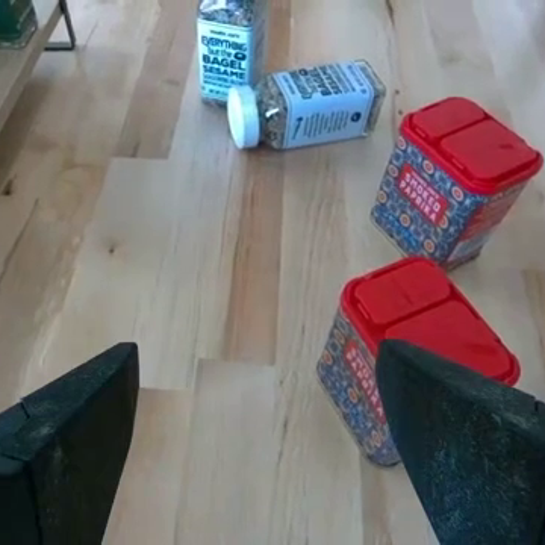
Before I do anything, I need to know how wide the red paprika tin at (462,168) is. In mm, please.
About 73 millimeters.

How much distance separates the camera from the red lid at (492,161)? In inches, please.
About 9.7 inches.

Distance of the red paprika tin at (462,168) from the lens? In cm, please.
About 24.8 centimeters.

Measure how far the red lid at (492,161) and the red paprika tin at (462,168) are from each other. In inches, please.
About 0.6 inches.

